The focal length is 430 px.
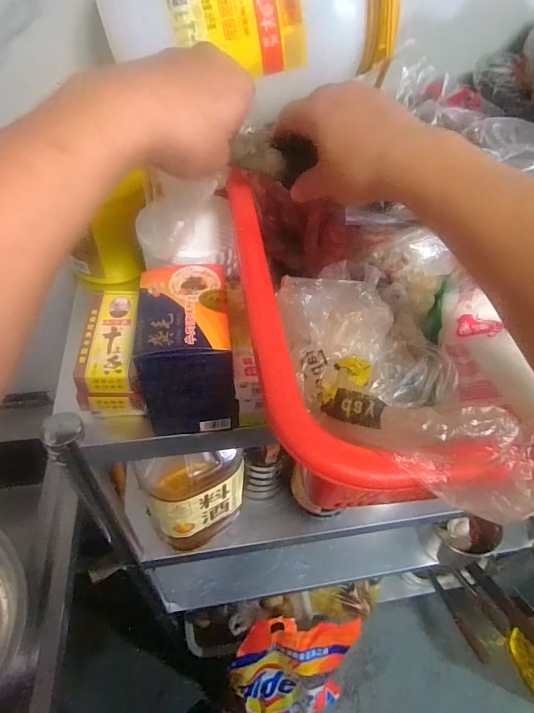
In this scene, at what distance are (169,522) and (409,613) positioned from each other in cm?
124.1

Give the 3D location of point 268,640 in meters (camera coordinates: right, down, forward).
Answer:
(0.003, 0.723, 1.079)

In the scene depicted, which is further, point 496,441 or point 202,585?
point 202,585

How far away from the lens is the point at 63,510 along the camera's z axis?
2.514 ft

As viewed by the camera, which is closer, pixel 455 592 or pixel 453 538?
pixel 453 538

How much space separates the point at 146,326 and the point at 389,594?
132.4 centimetres

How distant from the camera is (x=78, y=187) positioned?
219 mm

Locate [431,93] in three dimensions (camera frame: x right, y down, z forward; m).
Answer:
(0.151, -0.240, 0.393)

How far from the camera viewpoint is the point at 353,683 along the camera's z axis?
1.30 m

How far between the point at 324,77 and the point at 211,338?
27.3cm

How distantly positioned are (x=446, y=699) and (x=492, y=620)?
1.104 feet

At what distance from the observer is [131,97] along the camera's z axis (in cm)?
23.1

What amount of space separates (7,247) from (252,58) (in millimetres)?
296

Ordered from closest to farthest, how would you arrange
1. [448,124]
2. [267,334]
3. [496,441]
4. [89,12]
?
[496,441], [267,334], [448,124], [89,12]

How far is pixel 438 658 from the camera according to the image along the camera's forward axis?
140.2cm

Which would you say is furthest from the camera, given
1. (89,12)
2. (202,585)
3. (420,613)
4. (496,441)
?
(420,613)

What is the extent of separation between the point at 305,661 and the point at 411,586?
435 mm

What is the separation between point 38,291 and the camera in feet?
0.70

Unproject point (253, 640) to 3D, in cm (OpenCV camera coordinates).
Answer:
(-3.4, 72.4, 108.2)

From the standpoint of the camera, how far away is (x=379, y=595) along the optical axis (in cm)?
130.5

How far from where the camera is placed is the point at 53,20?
0.49 m

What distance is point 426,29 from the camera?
0.57 meters
